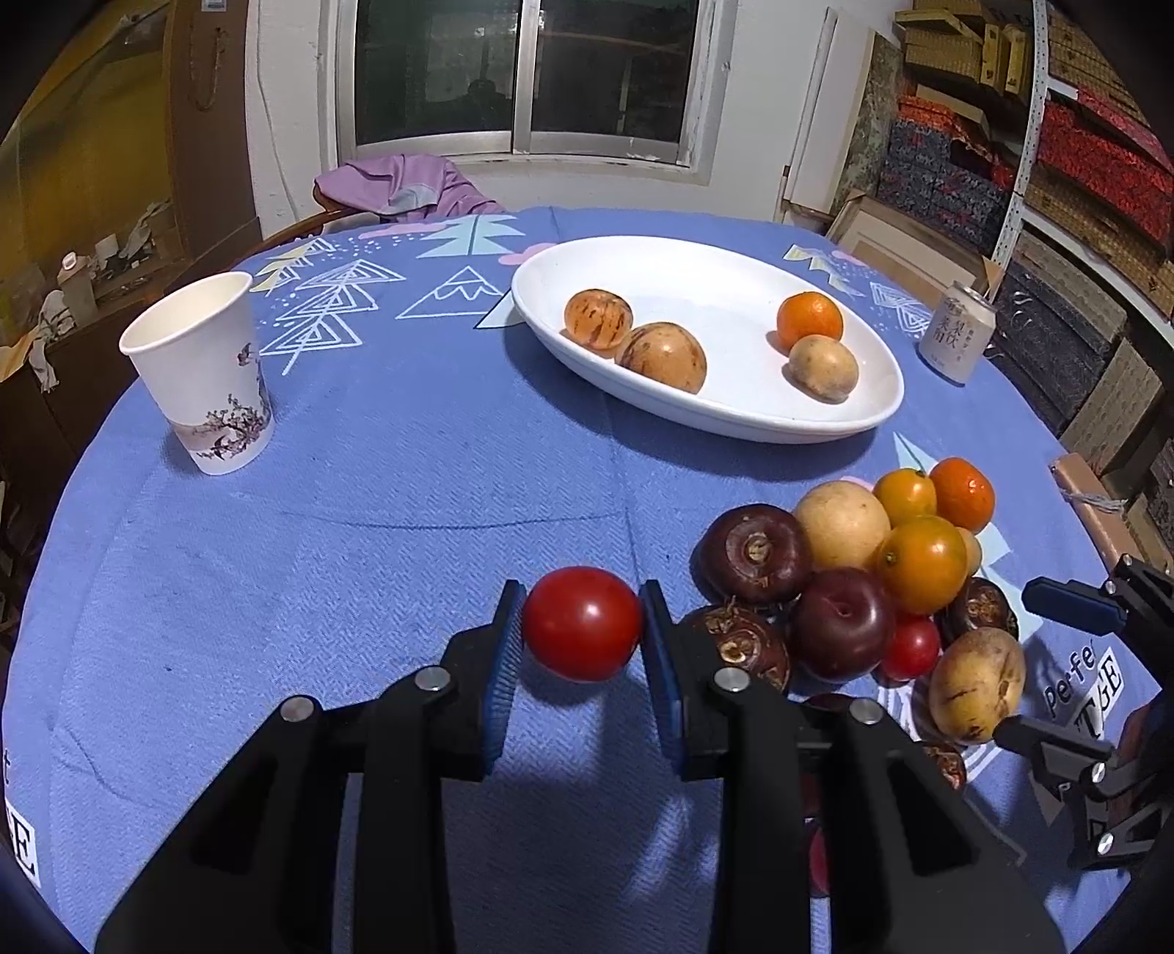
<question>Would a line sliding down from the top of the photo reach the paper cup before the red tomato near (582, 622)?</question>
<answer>Yes</answer>
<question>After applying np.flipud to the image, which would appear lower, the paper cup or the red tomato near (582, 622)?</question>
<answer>The paper cup</answer>
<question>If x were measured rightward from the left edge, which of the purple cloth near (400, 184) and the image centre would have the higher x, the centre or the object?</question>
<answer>The centre</answer>
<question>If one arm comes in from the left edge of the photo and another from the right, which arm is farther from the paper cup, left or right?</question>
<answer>Right</answer>
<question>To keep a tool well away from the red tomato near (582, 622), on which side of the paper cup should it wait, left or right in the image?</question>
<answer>Left</answer>
